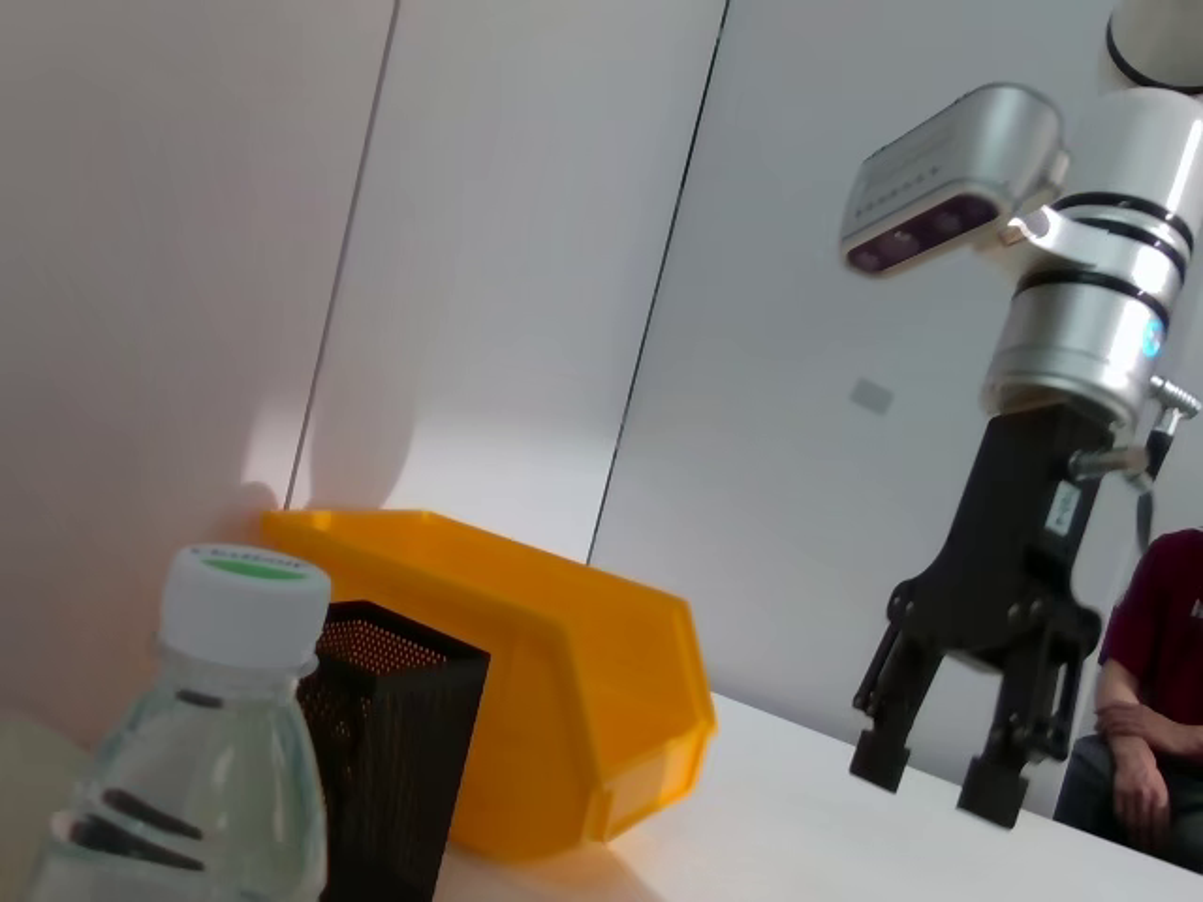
How wide is the bottle cap near <245, 606>, for grasping purposes? Use meters.
Answer:
About 0.031 m.
What distance separates the bottle cap near <245, 606> from the camera? Use meters.
Answer:
About 0.220 m.
